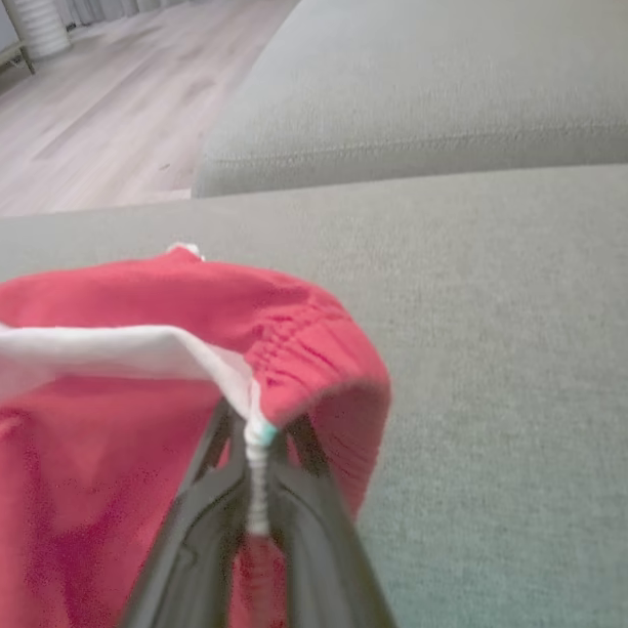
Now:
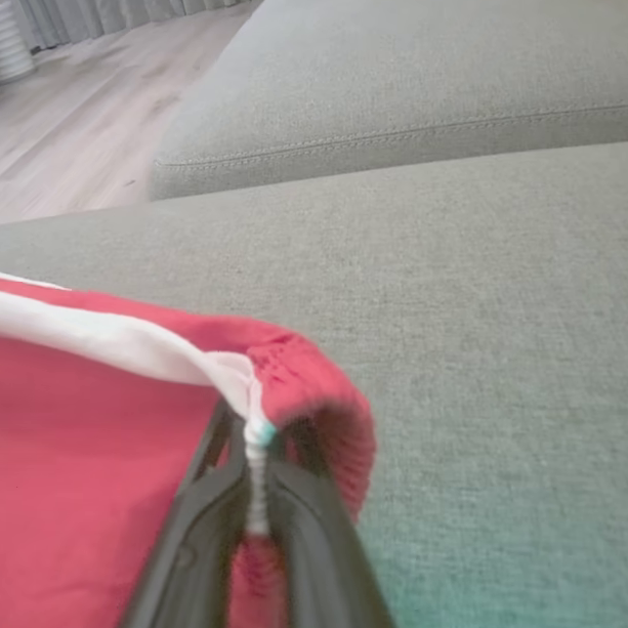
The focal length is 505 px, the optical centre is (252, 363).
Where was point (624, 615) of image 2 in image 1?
[584, 532]
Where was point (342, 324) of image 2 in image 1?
[384, 316]
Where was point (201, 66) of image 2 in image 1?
[236, 49]
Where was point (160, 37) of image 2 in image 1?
[195, 18]
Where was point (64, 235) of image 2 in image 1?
[136, 226]
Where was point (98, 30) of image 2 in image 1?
[134, 8]
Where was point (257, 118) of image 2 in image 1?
[302, 120]
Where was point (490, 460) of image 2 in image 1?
[496, 425]
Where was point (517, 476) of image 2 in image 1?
[515, 437]
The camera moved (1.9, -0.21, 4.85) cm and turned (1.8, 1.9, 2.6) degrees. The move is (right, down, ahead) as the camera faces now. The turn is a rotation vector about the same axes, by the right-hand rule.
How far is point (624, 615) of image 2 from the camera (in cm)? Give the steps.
In image 1: (584, 532)
Lens distortion: too large to triangulate
Depth ≈ 10.7 cm
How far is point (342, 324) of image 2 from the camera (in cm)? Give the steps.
In image 1: (384, 316)
Lens distortion: small
With the camera's turn undone = (384, 316) rotated by (-1.8, -1.9, -2.6) degrees = (364, 327)
Shift in x = 364 - 342 = 22 px
Pixels from centre = 364 - 252 = 112 px
Depth = (focal length · move right - pixels from centre · move ahead) / shift = (505 · 1.9 - 112 · 4.85) / 22 = (959.5 - 543.2) / 22 = 416.3 / 22 = 18.9 cm
